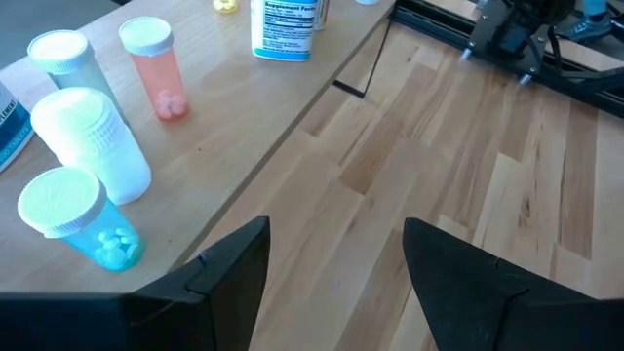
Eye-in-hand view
What 3D move, in the hand's own frame, puts the fingertips on the pink bottle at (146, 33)? Roughly is fine. Write numbers in words.

Ten centimetres left / seven centimetres up / nine centimetres forward

How far must the arm move sideways so the gripper is aligned with the white cap at (61, 201)? Roughly is fine. Write numbers in words.

Ten centimetres left

What's the distance from my viewpoint to the white cap at (61, 201)? Roughly is fine. Write numbers in words.

Eleven centimetres

In the wrist cam, what up/down offset separates the end effector's pointing axis from the white cap at (61, 201)? Roughly is fine. Write numbers in words.

One centimetre up

